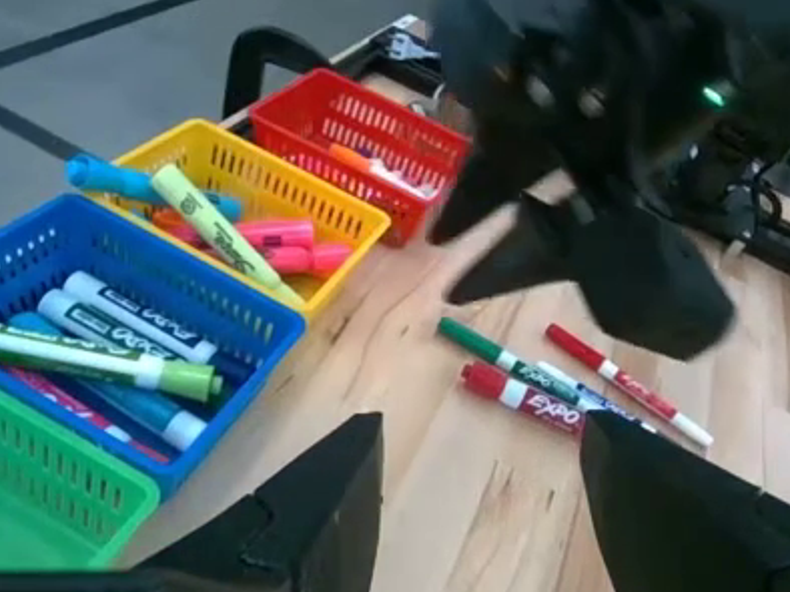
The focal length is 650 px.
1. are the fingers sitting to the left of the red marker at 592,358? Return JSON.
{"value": true}
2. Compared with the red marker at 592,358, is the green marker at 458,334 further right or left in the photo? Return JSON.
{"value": "left"}
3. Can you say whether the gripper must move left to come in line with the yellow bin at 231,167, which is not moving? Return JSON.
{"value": true}
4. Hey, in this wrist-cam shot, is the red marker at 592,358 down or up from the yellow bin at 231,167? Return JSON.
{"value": "down"}
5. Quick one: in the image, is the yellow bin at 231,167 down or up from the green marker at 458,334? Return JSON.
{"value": "up"}
